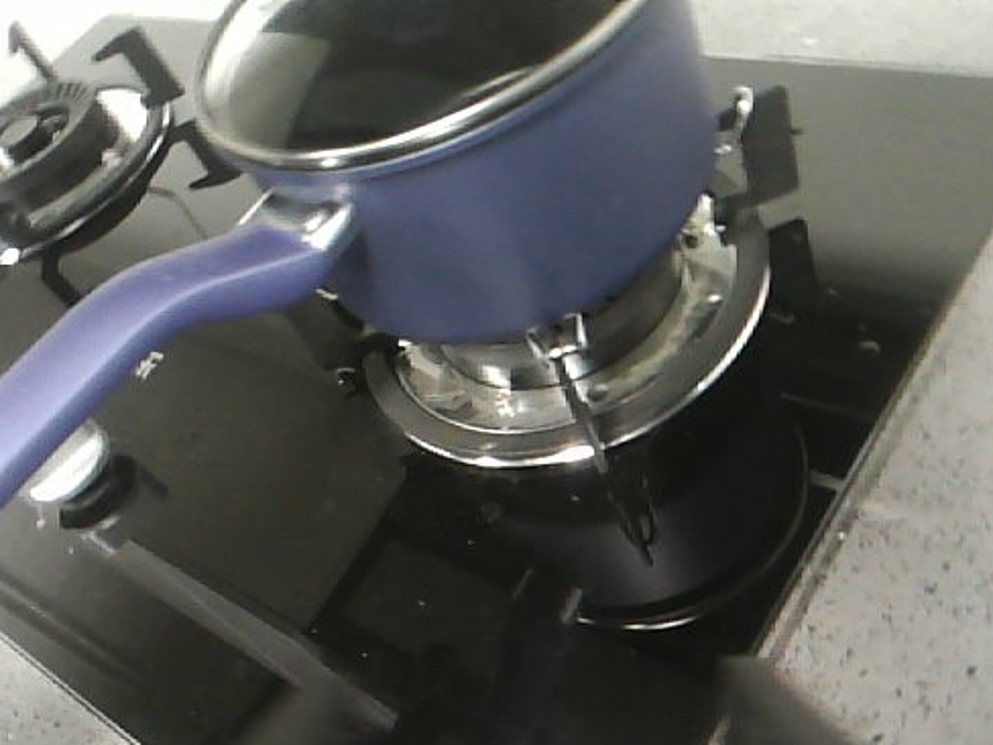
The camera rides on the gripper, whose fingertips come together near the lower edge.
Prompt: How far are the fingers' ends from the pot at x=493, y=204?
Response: Estimated at 19.9 centimeters.

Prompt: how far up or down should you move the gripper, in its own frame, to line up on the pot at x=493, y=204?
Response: Go 4.1 centimeters up.

